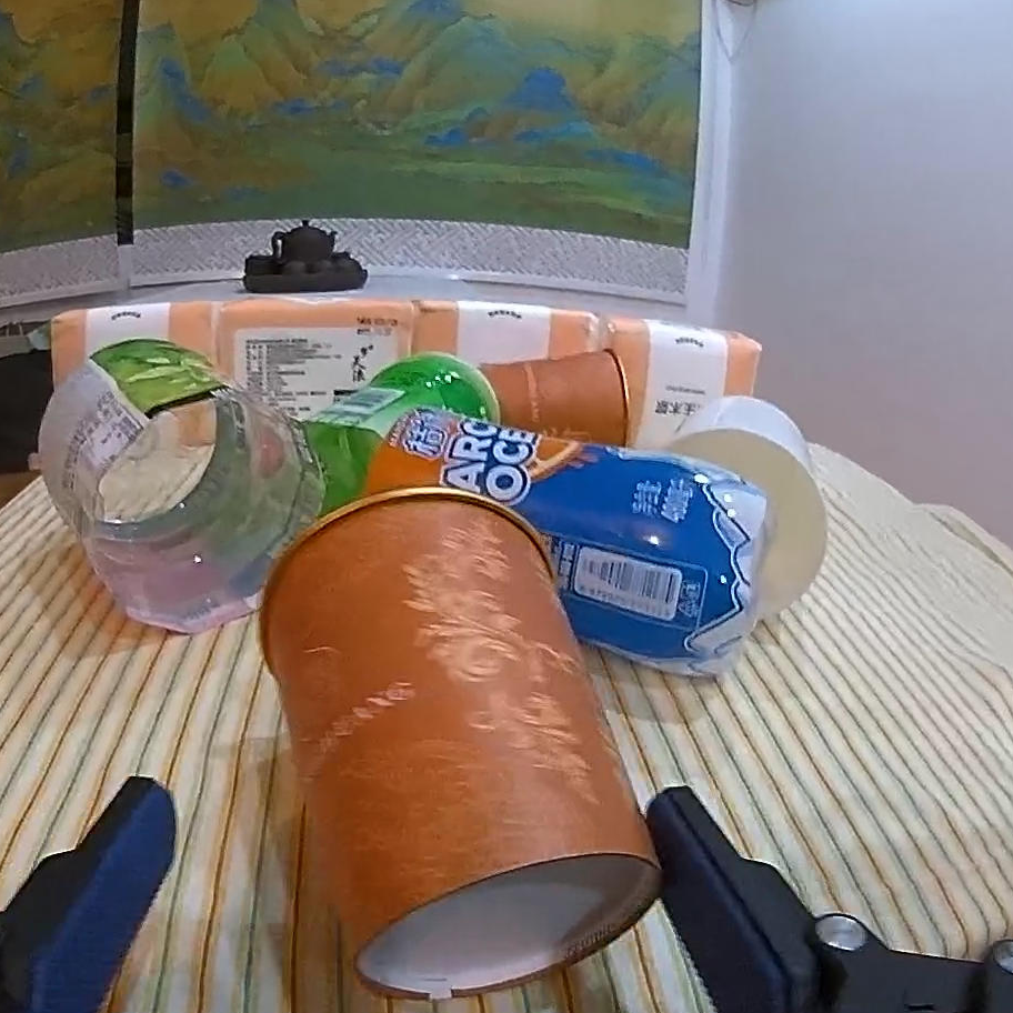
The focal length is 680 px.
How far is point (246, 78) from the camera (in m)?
1.304
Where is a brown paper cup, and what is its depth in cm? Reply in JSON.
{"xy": [483, 849], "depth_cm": 8.9}
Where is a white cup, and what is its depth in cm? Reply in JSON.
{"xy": [749, 438], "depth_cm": 20.6}
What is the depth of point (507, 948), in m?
0.099
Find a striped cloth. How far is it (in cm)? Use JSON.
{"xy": [903, 743], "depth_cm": 17.6}
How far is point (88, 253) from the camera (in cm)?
148.6
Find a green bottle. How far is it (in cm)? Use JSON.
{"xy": [348, 432], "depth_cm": 23.2}
